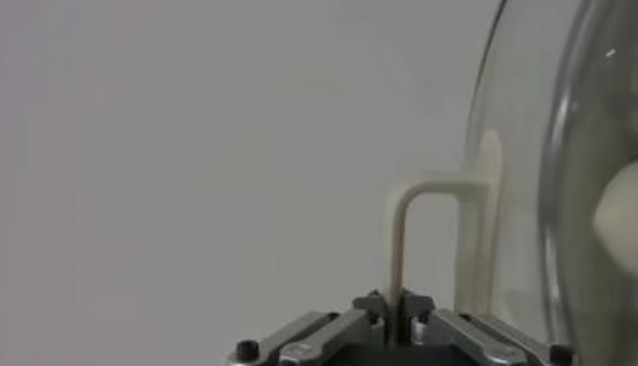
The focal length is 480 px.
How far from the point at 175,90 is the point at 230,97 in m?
0.052

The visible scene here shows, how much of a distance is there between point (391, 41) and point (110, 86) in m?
0.269

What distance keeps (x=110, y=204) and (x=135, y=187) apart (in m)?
0.031

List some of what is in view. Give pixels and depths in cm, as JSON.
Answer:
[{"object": "lid handle", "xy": [443, 236], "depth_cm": 46.6}]

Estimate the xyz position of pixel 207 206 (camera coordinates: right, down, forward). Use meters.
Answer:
(-0.108, 0.023, 0.485)

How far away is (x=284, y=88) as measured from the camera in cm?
46.2

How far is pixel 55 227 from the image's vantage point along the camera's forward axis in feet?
1.636

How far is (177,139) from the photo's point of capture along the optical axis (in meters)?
0.477

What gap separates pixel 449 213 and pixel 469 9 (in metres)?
0.197

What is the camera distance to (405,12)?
0.443 metres

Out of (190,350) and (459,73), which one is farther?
(190,350)

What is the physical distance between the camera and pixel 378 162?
1.533ft

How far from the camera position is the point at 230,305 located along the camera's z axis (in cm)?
50.1

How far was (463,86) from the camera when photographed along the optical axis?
450 mm

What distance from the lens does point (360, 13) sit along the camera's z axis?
446 mm

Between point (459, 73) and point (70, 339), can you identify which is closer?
point (459, 73)

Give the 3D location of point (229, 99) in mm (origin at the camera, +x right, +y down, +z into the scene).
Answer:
(-84, -80, 467)
